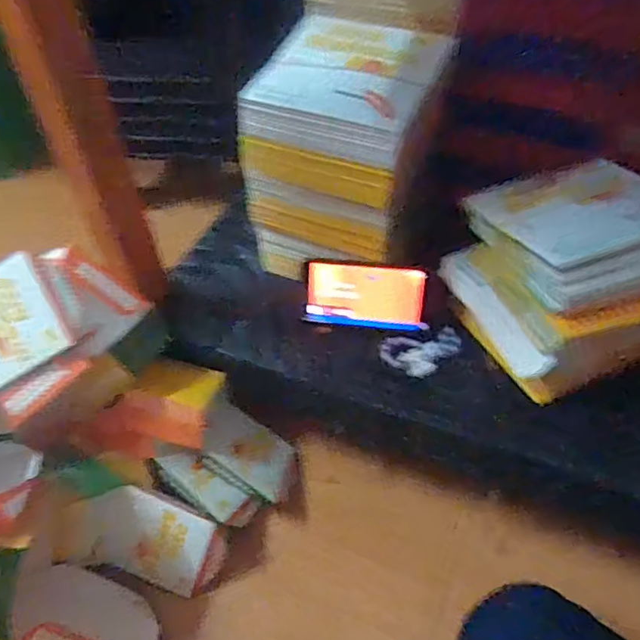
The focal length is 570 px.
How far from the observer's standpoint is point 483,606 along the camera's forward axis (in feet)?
1.766

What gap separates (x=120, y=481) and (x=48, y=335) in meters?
0.190

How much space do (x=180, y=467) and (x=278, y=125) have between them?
0.392m

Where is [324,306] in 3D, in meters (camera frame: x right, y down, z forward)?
(0.005, -0.015, 0.688)

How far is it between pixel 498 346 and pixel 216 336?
326mm

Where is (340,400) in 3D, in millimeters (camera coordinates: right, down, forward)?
(22, 89, 612)

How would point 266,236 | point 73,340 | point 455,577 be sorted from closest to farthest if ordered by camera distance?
1. point 73,340
2. point 455,577
3. point 266,236

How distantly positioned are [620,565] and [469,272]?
347mm

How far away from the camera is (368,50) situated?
0.618 m

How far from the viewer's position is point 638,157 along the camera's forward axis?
0.698m

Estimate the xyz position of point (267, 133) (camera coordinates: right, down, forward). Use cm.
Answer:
(-5.7, -19.8, 62.4)

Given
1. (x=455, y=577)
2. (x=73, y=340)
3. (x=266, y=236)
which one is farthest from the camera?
(x=266, y=236)

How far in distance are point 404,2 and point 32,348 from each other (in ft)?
1.756

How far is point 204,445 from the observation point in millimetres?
643

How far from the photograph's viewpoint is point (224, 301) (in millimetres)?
731

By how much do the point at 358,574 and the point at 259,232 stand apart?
16.95 inches

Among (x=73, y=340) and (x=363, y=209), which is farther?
(x=363, y=209)

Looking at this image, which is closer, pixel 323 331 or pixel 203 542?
pixel 203 542

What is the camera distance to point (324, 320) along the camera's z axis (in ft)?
2.290

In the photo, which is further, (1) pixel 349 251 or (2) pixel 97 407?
(1) pixel 349 251

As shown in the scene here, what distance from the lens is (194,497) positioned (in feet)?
2.062

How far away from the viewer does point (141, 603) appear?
59.7 centimetres

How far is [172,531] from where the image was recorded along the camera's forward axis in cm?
60.4
